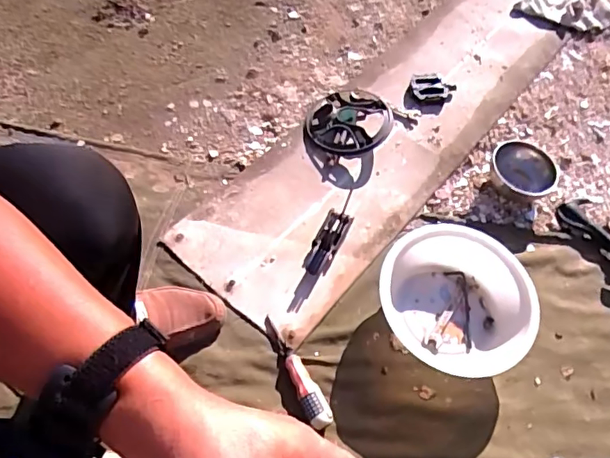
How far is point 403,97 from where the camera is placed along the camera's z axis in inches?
43.57

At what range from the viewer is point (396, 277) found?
2.879 ft

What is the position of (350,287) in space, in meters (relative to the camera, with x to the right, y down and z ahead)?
(0.079, 0.100, 0.879)

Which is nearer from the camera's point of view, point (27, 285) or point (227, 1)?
point (27, 285)

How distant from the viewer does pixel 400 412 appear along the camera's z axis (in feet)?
2.583

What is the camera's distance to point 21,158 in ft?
1.297

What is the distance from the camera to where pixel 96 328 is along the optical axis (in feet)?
0.987

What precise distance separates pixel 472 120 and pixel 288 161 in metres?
0.398

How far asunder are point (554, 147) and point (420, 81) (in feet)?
1.025

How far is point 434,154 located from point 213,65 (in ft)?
1.732

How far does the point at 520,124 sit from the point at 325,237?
512mm

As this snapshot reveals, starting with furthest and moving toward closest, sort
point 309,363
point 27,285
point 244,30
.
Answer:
point 244,30 → point 309,363 → point 27,285

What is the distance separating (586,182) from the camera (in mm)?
1038

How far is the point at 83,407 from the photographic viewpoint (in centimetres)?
28.5

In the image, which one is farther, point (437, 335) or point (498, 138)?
point (498, 138)

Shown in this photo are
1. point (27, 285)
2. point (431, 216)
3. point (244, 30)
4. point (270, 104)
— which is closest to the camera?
point (27, 285)

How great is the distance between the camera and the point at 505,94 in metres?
1.128

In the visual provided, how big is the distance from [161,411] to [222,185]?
73.4 centimetres

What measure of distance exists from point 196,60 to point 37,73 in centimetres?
32.8

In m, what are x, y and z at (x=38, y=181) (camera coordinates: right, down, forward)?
(-0.196, -0.035, 0.394)

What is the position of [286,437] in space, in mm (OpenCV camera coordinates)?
(-10, 118, 292)

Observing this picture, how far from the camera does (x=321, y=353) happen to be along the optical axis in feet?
2.714

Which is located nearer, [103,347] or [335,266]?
[103,347]
